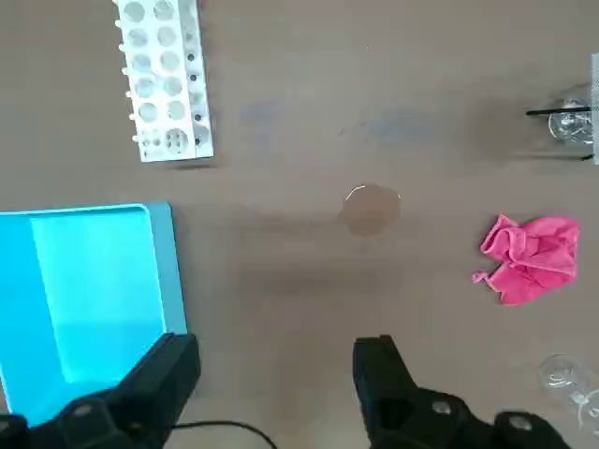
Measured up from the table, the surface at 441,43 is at 0 mm.
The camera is 557 mm above the table.
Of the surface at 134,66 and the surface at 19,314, the surface at 19,314 is lower.
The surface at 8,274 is 57 mm above the table.
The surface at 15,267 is 44 mm above the table.
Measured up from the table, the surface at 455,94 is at 0 mm.
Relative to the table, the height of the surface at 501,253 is 18 mm.
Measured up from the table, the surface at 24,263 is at 26 mm.
